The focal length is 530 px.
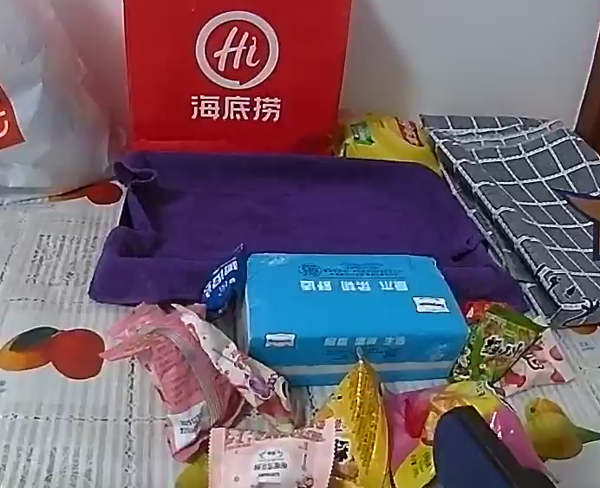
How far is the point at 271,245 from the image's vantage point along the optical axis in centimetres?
50.0

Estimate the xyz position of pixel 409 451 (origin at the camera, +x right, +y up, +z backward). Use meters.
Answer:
(0.069, -0.122, -0.299)

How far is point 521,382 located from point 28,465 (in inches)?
14.00

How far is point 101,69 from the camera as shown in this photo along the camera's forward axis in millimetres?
593

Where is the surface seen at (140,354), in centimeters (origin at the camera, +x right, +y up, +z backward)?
(-9.7, -6.9, -31.4)

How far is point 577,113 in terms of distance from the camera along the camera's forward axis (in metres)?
0.779

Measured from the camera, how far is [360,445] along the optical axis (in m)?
0.293

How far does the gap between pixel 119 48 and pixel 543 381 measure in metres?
0.570

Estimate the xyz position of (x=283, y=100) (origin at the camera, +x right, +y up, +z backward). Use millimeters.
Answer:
(-15, 152, -556)

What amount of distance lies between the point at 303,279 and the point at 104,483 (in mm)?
190

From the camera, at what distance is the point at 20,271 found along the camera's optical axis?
0.427 m

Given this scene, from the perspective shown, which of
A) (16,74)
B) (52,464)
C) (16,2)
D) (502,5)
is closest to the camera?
(52,464)

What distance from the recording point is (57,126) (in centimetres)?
48.5

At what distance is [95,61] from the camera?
0.585 meters

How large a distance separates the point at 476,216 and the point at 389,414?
0.297 metres

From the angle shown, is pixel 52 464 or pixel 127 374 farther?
pixel 127 374

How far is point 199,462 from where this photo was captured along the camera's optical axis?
306mm

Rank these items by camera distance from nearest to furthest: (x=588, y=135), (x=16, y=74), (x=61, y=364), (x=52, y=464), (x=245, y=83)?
(x=52, y=464) < (x=61, y=364) < (x=16, y=74) < (x=245, y=83) < (x=588, y=135)

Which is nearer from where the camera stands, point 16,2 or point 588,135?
point 16,2

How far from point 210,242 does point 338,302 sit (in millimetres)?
179

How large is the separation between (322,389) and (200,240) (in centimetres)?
19.9

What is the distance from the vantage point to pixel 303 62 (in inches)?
21.04

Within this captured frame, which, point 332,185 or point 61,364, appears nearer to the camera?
point 61,364
